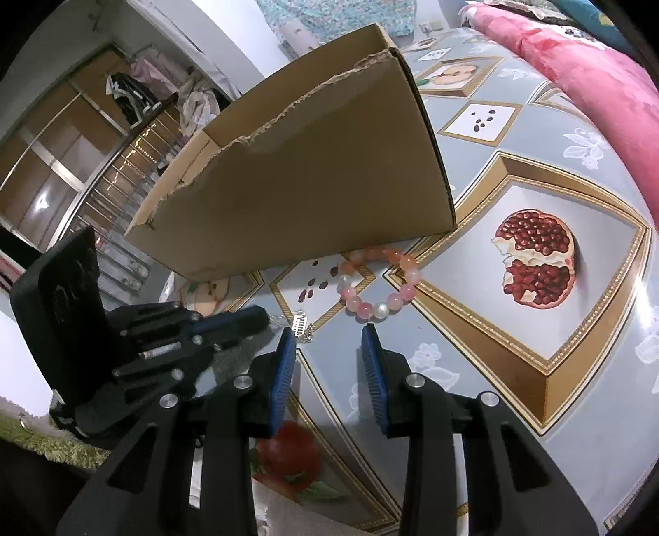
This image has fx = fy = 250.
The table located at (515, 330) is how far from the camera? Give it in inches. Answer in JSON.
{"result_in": 3.8}
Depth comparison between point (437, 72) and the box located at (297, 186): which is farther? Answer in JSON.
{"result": "point (437, 72)"}
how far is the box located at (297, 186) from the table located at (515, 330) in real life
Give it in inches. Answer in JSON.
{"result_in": 5.3}
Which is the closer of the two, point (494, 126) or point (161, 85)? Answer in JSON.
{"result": "point (494, 126)"}
